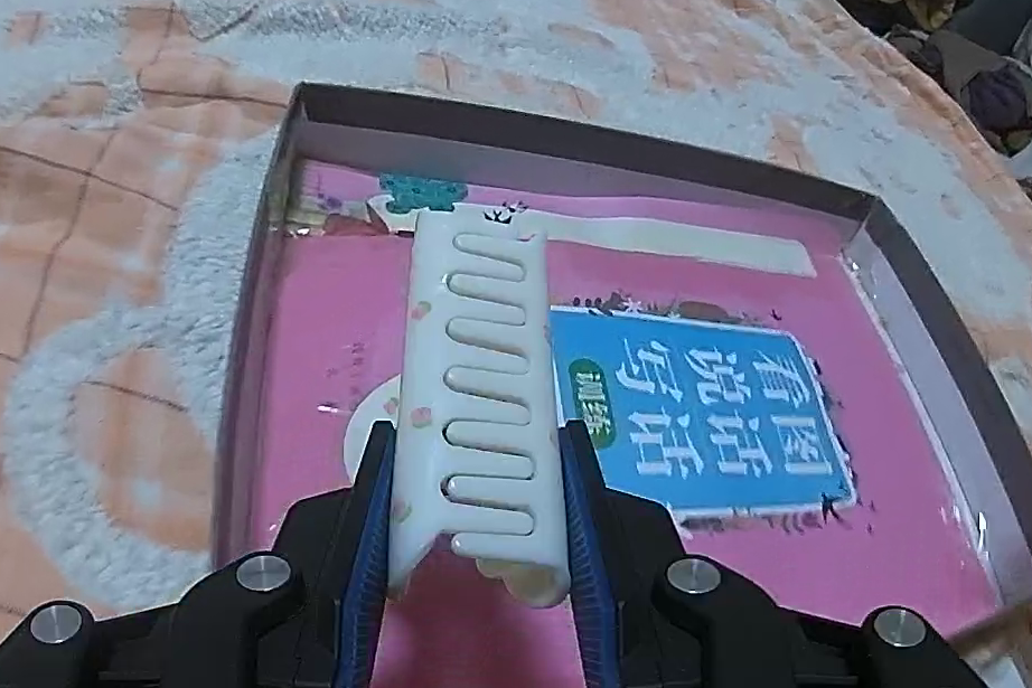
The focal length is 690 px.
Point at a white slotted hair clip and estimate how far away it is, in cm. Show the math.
Location: (476, 374)
Edges: (399, 402), (558, 407)
Size in the image = √((558 - 399)² + (407 - 402)²) = 159 px
Physical size ≈ 2.7 cm
Depth = focal length · physical size / size in the image = 690 · 2.7 / 159 = 11.7 cm
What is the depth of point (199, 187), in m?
0.252
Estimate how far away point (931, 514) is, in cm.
23.2
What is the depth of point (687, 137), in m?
0.386
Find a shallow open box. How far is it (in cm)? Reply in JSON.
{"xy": [957, 350], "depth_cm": 26.9}
